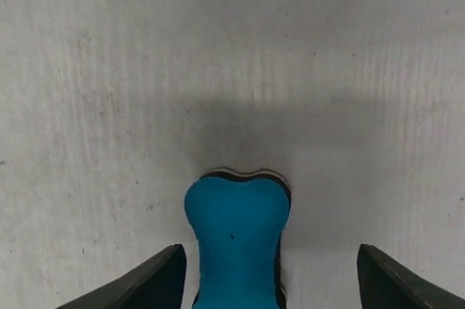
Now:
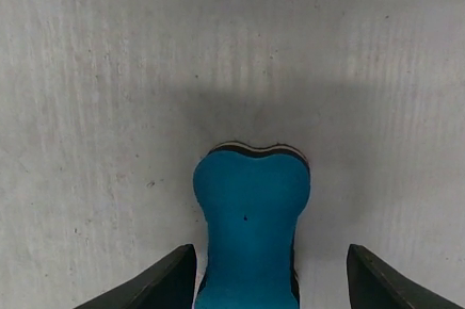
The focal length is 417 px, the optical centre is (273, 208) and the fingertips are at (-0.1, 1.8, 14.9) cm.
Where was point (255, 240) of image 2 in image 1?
[241, 256]
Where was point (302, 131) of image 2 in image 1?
[283, 157]
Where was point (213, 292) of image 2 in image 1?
[206, 305]
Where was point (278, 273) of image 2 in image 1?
[264, 286]
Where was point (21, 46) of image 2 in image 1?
[36, 90]
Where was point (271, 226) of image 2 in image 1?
[255, 243]
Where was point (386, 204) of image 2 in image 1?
[364, 221]
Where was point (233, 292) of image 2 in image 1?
[223, 305]
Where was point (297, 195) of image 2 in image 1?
[277, 215]
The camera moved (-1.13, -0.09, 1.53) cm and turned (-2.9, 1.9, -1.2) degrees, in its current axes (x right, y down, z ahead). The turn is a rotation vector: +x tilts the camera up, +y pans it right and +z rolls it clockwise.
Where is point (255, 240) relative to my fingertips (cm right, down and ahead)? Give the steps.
Match in image 1: (241, 256)
Lens distortion: small
With the camera's turn undone = (241, 256) rotated by (2.9, -1.9, 1.2) degrees = (226, 234)
Disparity in x = 226 − 255 = -29 px
Pixels from centre = 226 − 273 = -47 px
Depth = (focal length × move right − pixels from centre × move ahead) / disparity = (417 × (-1.13) − (-47) × 1.53) / (-29) = (-471.21 − (-71.91)) / (-29) = -399.3 / (-29) = 13.8 cm
Right of the camera = (x − centre x) × depth / focal length = (255 − 273) × 13.8 / 417 = -0.6 cm
Down from the camera = (y − centre y) × depth / focal length = (240 − 208) × 13.8 / 417 = 1.1 cm
From the fingertips = (right, down, depth) − fingertips = (-0.6, 1.1, 13.8) − (-0.1, 1.8, 14.9) = (-0.5, -0.7, -1.1) cm
Would closing now pinch that exact spot? maybe
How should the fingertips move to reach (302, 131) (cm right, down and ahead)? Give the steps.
Match in image 1: (283, 157)
Lens distortion: small
With the camera's turn undone = (283, 157) rotated by (2.9, -1.9, 1.2) degrees = (270, 136)
Disparity in x = 270 − 302 = -32 px
Pixels from centre = 270 − 273 = -3 px
Depth = (focal length × move right − pixels from centre × move ahead) / disparity = (417 × (-1.13) − (-3) × 1.53) / (-32) = (-471.21 − (-4.59)) / (-32) = -466.62 / (-32) = 14.6 cm
Right of the camera = (x − centre x) × depth / focal length = (302 − 273) × 14.6 / 417 = 1.0 cm
Down from the camera = (y − centre y) × depth / focal length = (131 − 208) × 14.6 / 417 = -2.7 cm
From the fingertips = (right, down, depth) − fingertips = (1.0, -2.7, 14.6) − (-0.1, 1.8, 14.9) = (1.1, -4.5, -0.3) cm
Would closing now pinch that exact spot? no
